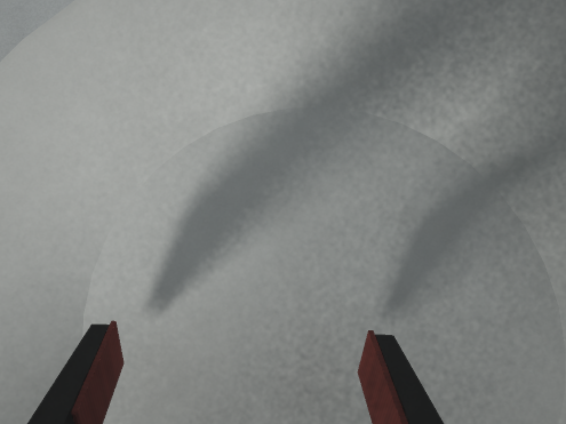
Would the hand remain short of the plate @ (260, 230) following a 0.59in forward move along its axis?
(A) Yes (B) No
A
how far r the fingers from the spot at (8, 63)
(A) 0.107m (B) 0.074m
A
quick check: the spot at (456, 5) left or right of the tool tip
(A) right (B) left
A
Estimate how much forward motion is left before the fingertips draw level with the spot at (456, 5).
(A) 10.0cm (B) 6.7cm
B
